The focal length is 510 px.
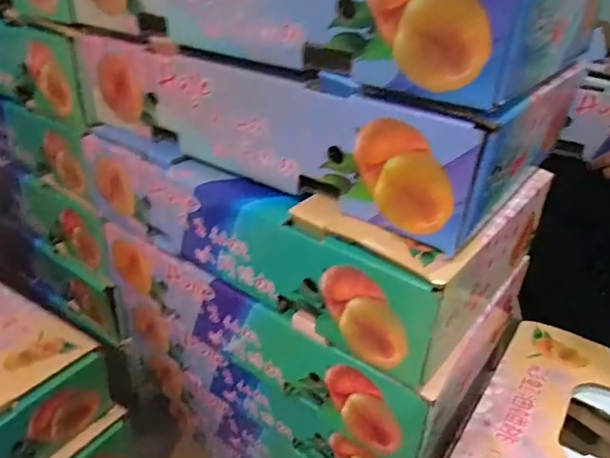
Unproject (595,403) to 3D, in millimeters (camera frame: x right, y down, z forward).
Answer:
(281, 168, 492)

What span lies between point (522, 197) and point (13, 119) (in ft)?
1.910

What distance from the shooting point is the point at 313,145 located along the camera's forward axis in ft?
1.221

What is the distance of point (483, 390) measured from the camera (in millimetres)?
502

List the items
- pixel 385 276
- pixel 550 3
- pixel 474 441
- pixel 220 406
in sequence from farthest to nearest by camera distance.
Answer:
1. pixel 220 406
2. pixel 474 441
3. pixel 385 276
4. pixel 550 3

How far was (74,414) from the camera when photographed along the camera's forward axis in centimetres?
52.6

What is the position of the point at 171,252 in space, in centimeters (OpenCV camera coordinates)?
(-13.2, 2.4, 50.2)

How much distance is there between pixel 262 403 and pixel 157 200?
23.7 cm

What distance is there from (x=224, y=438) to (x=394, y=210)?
435mm

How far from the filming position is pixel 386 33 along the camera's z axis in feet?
0.982

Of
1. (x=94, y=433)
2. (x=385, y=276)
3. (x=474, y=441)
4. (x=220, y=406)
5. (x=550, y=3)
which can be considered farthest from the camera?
(x=220, y=406)

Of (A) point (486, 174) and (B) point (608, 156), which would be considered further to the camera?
(B) point (608, 156)

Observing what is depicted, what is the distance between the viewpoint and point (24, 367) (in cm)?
48.0

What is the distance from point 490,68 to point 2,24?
532 mm

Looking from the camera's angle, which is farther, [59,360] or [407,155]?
[59,360]

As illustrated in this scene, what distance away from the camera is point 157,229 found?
19.73 inches

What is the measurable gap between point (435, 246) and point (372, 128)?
0.294ft

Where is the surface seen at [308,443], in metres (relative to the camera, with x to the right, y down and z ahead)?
(0.003, 0.221, 0.522)

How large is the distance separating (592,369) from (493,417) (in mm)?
136

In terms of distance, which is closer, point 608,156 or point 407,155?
point 407,155

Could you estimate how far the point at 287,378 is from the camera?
45.9cm

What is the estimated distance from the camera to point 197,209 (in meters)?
0.444

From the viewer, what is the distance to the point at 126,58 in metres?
0.463
